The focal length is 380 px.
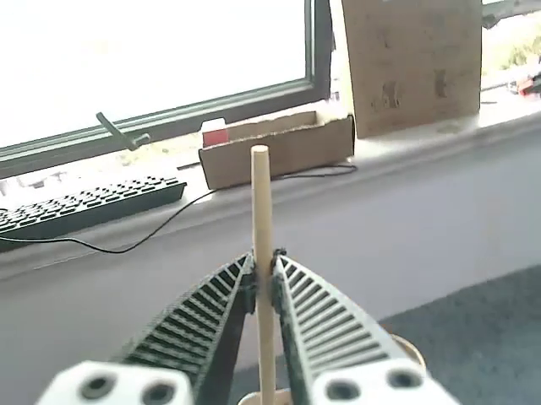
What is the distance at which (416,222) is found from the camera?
56.3cm

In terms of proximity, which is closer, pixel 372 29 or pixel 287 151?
pixel 287 151

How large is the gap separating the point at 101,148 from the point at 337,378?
715mm

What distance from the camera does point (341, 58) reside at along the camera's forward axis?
1.665 feet

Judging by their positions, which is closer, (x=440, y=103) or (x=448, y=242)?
(x=440, y=103)

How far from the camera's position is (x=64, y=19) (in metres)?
0.601

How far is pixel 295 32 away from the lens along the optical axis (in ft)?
2.373

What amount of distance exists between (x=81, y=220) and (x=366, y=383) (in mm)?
395

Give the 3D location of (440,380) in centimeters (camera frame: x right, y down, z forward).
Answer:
(20.7, 21.8, 46.5)

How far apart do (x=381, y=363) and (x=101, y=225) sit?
38.9cm

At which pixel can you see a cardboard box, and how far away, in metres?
[279, 152], 0.431 metres

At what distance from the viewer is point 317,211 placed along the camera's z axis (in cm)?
50.9

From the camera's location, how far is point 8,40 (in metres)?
0.590

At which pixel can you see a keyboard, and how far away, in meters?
(85, 207), 0.413 meters

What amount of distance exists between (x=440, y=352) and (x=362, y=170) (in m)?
0.264

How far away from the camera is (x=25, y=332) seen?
450mm

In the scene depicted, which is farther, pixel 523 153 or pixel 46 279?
pixel 523 153

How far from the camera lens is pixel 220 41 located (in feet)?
2.274

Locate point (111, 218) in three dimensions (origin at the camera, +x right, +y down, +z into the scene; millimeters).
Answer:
(-172, 18, 415)
